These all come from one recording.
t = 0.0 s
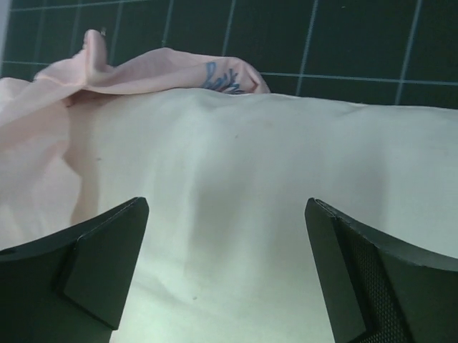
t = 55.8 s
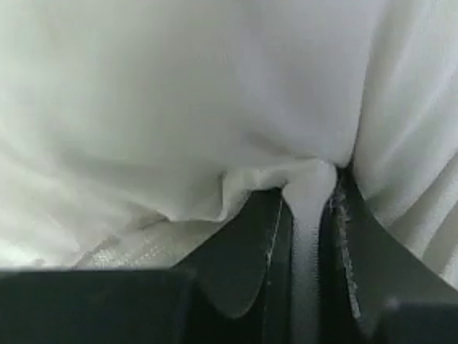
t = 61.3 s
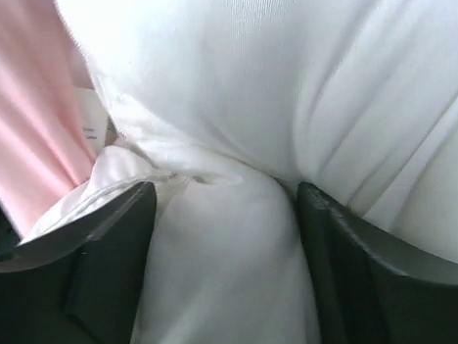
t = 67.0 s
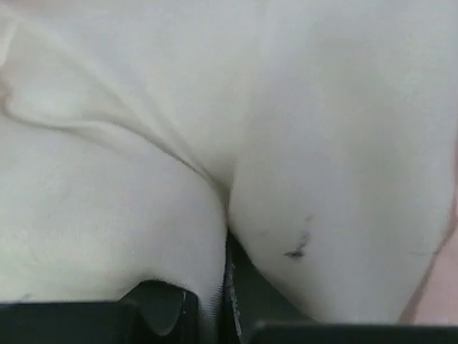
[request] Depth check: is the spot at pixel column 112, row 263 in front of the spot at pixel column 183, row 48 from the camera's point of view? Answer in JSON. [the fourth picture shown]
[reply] {"estimate": true}
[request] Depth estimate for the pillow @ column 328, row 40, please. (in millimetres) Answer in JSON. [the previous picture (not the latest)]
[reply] {"estimate_mm": 111}
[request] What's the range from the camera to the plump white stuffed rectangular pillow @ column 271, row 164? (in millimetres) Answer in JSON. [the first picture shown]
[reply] {"estimate_mm": 176}
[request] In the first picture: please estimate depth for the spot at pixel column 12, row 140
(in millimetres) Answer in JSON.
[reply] {"estimate_mm": 232}
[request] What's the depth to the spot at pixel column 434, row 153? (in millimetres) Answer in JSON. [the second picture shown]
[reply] {"estimate_mm": 141}
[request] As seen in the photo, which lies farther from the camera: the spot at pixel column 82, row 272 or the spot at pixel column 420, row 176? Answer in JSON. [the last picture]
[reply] {"estimate": "spot at pixel column 420, row 176"}
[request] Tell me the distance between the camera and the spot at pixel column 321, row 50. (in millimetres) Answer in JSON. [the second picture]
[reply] {"estimate_mm": 139}
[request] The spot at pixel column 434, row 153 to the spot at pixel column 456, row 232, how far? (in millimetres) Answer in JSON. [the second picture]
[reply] {"estimate_mm": 20}
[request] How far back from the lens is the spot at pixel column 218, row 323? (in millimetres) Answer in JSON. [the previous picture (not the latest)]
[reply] {"estimate_mm": 130}
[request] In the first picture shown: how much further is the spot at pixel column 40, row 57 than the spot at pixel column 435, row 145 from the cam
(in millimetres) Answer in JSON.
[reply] {"estimate_mm": 382}
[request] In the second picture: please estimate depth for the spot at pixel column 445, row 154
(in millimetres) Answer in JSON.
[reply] {"estimate_mm": 142}
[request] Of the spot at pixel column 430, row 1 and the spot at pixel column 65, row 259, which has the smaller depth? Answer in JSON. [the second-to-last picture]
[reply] {"estimate": "spot at pixel column 65, row 259"}
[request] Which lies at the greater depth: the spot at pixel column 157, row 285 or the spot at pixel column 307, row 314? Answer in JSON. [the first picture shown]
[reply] {"estimate": "spot at pixel column 157, row 285"}
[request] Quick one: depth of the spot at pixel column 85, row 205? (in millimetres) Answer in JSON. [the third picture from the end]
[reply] {"estimate_mm": 156}
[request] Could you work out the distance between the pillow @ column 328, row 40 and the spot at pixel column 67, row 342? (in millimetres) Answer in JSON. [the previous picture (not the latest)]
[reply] {"estimate_mm": 102}
